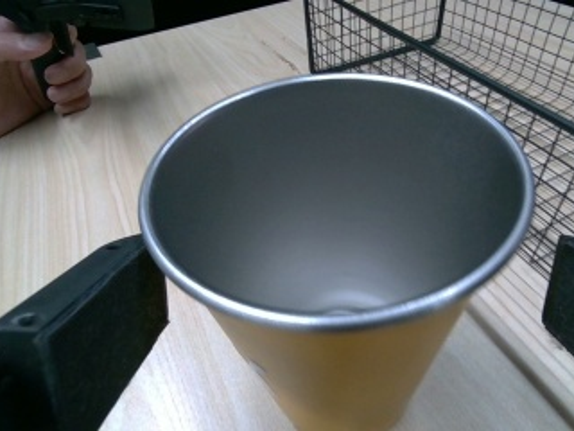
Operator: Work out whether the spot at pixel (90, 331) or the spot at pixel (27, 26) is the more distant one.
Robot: the spot at pixel (27, 26)
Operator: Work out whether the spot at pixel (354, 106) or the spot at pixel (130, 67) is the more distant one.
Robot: the spot at pixel (130, 67)
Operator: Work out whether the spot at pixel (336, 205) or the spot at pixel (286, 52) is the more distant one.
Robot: the spot at pixel (286, 52)
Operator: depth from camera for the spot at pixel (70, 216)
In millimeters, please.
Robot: 262 mm
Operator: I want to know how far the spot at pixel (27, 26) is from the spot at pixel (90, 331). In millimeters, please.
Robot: 292 mm
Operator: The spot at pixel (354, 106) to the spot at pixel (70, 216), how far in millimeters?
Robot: 217 mm
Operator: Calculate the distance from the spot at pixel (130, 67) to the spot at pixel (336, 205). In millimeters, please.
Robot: 368 mm
